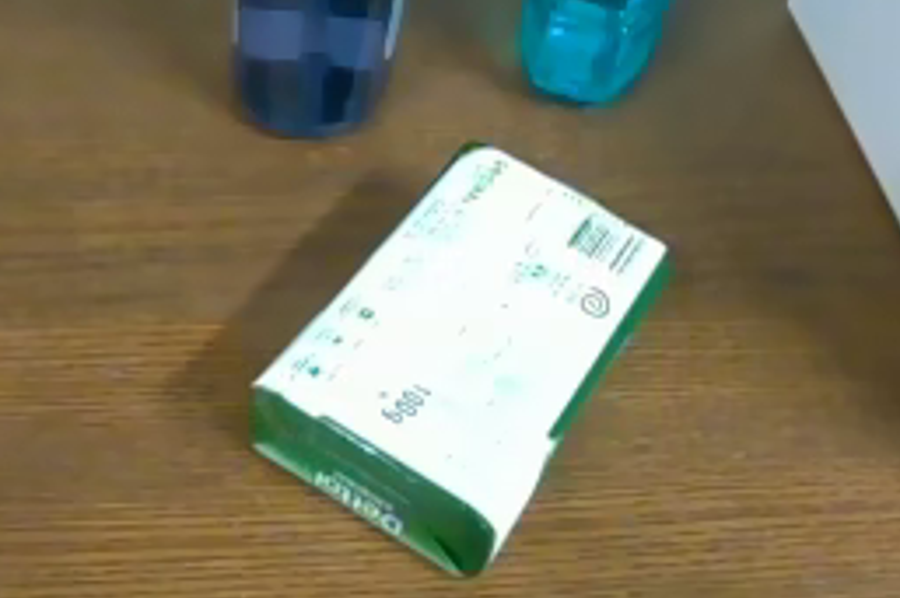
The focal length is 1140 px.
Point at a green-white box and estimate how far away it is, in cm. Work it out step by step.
Position in the image: (421, 396)
Endpoints: (352, 280), (575, 419)
Span in pixels = √((575 − 352)² + (419 − 280)²) = 263 px
Actual span ≈ 5.4 cm
Distance = focal length × actual span / span in pixels = 1140 × 5.4 / 263 = 23.4 cm
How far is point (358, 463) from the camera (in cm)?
22.3
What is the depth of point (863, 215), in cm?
31.3
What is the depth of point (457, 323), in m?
0.237
